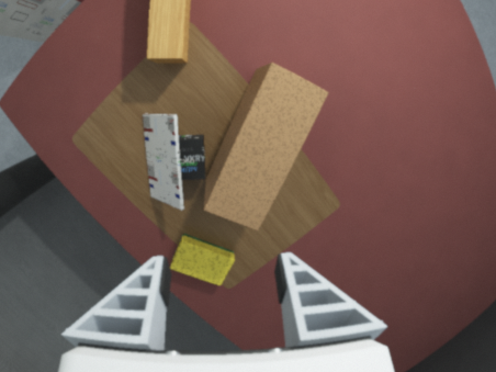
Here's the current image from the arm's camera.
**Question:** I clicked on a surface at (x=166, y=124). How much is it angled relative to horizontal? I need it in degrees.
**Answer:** 47 deg

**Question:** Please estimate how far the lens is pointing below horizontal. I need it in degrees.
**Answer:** 70 deg

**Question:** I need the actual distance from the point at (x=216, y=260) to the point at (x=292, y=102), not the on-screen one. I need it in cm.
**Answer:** 27.4 centimetres

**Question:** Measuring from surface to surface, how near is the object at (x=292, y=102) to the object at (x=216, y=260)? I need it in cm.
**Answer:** 9.7 centimetres

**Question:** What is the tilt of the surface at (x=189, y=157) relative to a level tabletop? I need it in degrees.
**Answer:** 0 deg

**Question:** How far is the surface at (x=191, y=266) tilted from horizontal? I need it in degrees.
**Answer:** 0 deg

